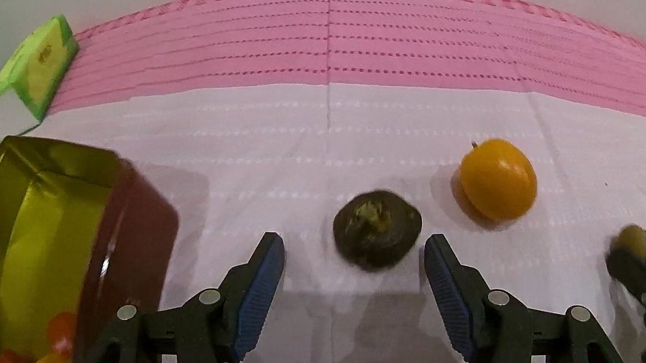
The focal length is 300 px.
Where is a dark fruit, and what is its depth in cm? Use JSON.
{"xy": [374, 231], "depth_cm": 11.3}
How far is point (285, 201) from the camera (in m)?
0.14
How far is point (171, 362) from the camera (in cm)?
9.3
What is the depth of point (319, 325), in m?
0.11
